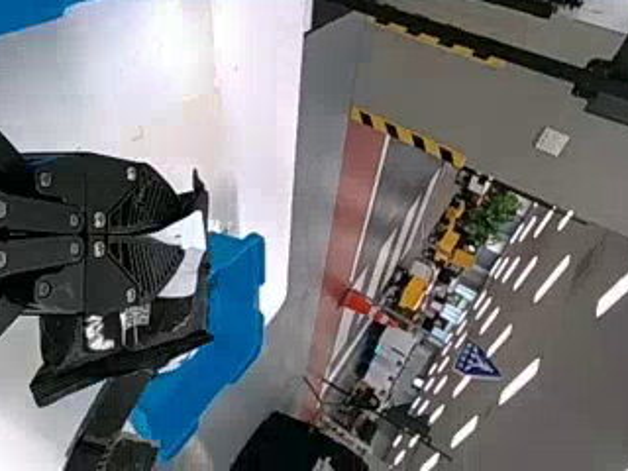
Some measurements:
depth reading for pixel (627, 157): 2.03 metres
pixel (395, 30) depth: 2.31 metres
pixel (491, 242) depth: 10.01 metres
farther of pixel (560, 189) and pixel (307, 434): Pixel (307, 434)
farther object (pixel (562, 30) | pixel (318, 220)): Pixel (318, 220)
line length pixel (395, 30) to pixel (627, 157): 1.34 metres
